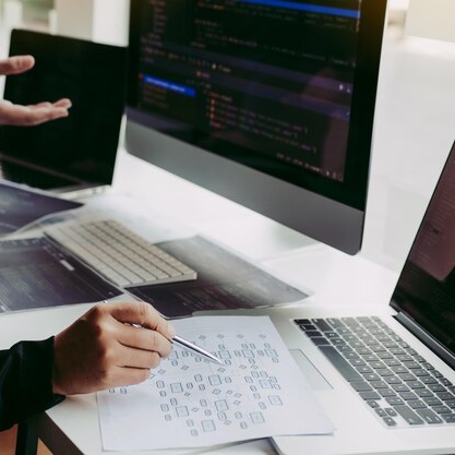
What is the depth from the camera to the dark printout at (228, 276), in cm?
118.5
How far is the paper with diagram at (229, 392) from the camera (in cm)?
84.3
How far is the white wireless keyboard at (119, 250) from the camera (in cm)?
127.9
